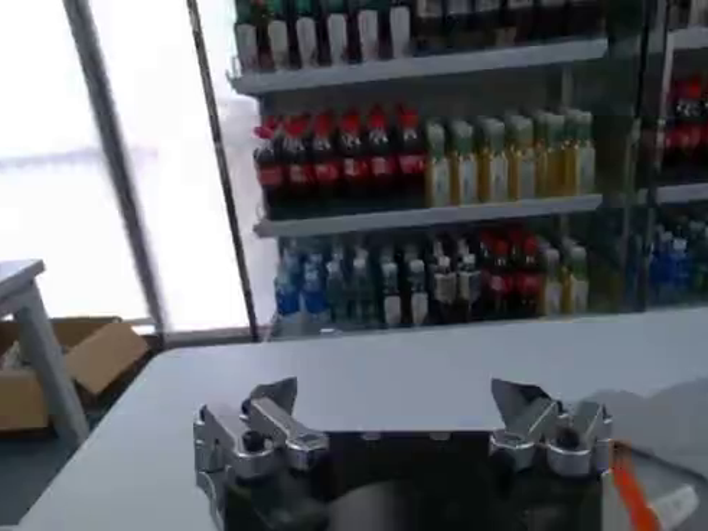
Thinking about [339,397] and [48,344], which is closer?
[339,397]

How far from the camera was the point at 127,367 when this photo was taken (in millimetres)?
1834

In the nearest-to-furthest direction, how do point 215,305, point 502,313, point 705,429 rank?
1. point 705,429
2. point 502,313
3. point 215,305

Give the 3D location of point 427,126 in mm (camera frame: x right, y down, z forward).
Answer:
(191, -360, 1230)

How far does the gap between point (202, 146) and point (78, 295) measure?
35.50 inches

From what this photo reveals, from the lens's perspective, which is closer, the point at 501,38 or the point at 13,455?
the point at 501,38

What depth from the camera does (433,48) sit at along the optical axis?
3.731ft

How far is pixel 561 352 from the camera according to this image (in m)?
0.43

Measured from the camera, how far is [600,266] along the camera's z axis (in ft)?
4.06

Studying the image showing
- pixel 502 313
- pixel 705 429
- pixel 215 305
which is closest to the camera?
pixel 705 429

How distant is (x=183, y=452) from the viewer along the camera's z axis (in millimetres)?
366

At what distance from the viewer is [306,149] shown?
3.933 ft

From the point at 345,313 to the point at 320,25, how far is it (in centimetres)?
72.6

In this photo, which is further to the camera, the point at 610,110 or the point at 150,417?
the point at 610,110

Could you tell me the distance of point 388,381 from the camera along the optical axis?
0.42 m

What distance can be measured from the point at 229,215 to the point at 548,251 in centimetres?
82.2

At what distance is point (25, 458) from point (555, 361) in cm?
179.3

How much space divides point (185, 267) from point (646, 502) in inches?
76.44

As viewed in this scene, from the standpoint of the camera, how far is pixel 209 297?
6.699 feet

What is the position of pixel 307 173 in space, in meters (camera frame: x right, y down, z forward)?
(-0.115, -0.230, 1.204)

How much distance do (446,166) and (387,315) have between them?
421 millimetres

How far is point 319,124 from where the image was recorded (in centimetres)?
125.4

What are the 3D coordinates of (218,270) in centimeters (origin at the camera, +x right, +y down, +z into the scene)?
(-56.3, 2.1, 199.6)
